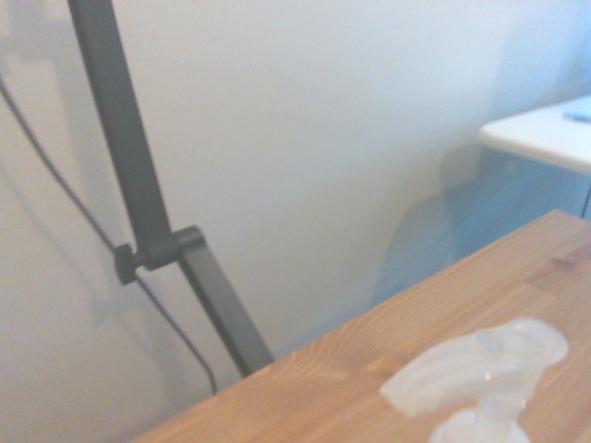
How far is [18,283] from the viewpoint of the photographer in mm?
794

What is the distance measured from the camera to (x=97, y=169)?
79.6 centimetres

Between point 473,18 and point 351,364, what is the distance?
3.306ft

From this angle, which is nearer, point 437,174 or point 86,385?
point 86,385

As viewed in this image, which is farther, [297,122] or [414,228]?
[414,228]

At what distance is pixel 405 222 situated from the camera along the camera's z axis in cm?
139.5

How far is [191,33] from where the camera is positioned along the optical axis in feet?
2.631

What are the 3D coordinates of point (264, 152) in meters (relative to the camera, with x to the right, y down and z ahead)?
(-0.055, -0.122, 0.987)

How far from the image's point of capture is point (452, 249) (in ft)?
5.296

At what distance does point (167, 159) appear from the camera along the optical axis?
2.826 feet

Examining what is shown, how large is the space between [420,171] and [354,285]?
0.319 m

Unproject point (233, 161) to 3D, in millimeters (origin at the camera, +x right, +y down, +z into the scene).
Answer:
(-106, -101, 949)

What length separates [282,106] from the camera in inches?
38.18

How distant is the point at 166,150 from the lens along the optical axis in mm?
854

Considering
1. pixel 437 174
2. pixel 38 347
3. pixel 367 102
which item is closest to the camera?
pixel 38 347

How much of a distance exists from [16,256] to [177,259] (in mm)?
314

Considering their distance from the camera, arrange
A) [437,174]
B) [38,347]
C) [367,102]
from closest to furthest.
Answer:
[38,347]
[367,102]
[437,174]

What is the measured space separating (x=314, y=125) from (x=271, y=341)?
19.50 inches

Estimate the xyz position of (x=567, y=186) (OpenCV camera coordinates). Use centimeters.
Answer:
(95.4, -12.2, 198.4)

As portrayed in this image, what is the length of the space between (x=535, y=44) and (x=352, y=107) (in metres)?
0.658

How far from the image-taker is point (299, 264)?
1.187 meters

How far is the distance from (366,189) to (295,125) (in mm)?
290

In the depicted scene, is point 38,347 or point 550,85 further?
point 550,85
